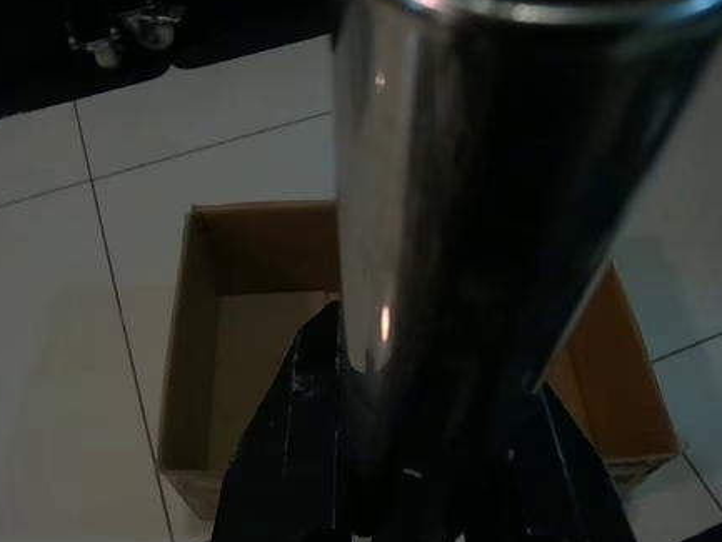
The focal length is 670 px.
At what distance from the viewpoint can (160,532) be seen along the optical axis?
64.1cm

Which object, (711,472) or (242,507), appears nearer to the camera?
(242,507)

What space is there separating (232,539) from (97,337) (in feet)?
2.445

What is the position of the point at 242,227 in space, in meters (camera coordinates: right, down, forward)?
(-0.117, -0.044, 0.651)

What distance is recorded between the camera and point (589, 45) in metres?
0.042

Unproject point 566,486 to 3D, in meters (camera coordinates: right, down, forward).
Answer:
(0.021, 0.022, 0.068)

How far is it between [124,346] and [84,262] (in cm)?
13.6

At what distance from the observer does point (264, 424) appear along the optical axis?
0.234ft

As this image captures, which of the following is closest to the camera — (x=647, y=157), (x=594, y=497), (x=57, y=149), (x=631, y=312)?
(x=647, y=157)

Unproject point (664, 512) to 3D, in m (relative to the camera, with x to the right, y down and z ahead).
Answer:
(0.297, 0.236, 0.655)

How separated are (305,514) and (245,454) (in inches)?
0.39

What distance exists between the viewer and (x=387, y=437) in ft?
0.206

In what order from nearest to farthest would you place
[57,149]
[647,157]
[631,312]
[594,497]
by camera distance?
1. [647,157]
2. [594,497]
3. [631,312]
4. [57,149]

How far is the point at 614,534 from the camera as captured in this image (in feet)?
0.213

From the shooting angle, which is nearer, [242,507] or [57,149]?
[242,507]

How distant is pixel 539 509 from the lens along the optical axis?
0.065 meters

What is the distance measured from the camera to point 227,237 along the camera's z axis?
0.664m

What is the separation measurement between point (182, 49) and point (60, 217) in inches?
13.73

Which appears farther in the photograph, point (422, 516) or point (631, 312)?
point (631, 312)

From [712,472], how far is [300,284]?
467mm

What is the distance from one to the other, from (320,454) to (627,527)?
3.1cm

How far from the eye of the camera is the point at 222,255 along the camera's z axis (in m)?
0.693

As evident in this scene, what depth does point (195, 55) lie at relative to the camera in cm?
101.4
